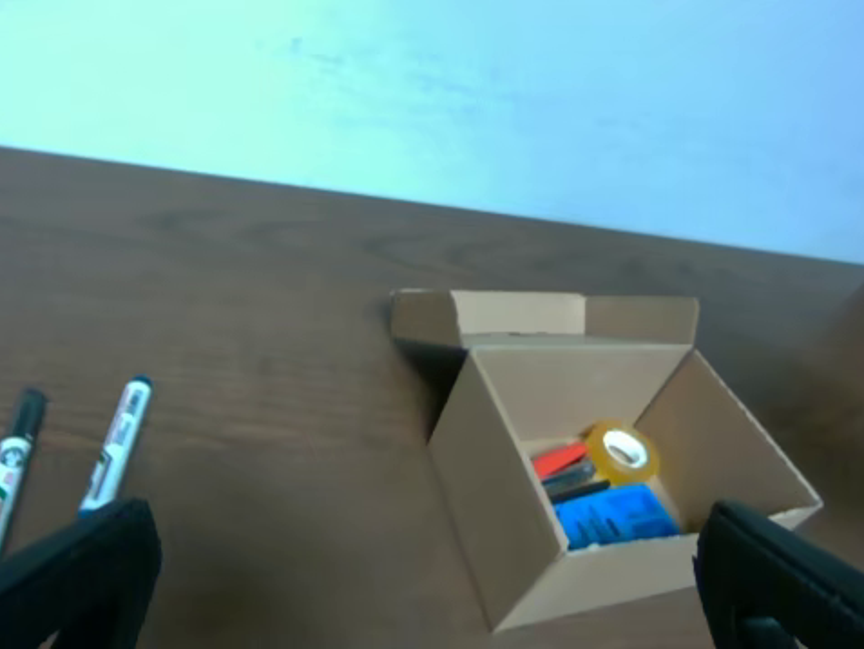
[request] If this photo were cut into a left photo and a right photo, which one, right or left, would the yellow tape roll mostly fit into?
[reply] right
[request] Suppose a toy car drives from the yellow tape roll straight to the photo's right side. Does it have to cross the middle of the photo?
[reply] no
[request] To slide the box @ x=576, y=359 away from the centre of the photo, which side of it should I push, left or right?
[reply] left
